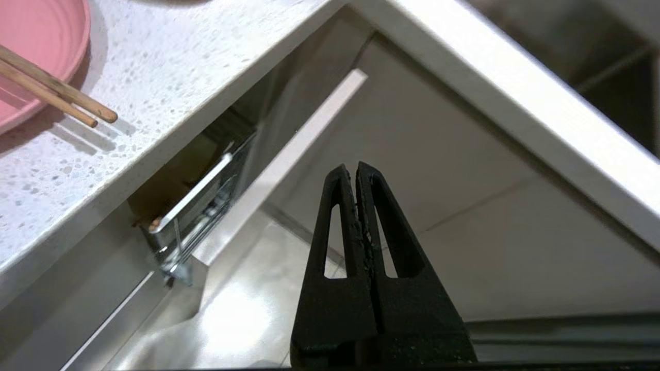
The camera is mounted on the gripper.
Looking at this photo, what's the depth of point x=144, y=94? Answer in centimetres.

26.0 cm

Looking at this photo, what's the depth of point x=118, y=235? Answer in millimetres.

359 mm

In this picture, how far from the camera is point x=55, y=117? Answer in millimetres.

229 mm

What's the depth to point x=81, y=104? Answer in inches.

8.2 in

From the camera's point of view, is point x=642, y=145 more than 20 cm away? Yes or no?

yes

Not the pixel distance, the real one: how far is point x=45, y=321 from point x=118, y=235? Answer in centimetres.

10.4 cm

